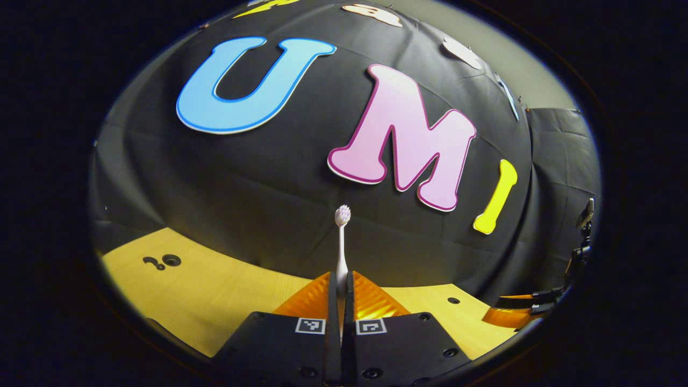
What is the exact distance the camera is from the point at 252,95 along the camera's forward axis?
9.57 inches

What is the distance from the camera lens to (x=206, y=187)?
28.1 cm

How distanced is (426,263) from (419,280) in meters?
0.09

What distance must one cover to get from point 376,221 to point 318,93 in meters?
0.33

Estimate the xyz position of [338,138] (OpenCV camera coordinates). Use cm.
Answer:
(-0.7, -12.4, 30.6)

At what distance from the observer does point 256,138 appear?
0.906 ft

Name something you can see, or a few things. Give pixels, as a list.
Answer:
- white toothbrush (342, 242)

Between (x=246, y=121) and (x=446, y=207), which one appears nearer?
(x=246, y=121)

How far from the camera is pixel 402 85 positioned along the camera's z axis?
29.5 cm

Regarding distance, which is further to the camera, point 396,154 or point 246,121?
point 396,154

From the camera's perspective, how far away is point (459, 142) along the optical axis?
0.36 meters

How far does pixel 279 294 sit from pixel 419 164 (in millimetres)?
448

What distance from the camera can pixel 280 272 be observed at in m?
0.38

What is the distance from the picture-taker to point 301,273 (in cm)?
38.2

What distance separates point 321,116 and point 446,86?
37.2 centimetres

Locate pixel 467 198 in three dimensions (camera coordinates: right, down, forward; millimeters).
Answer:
(365, 2, 409)

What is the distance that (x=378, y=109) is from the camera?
30.1 cm

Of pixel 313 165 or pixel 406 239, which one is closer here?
pixel 313 165
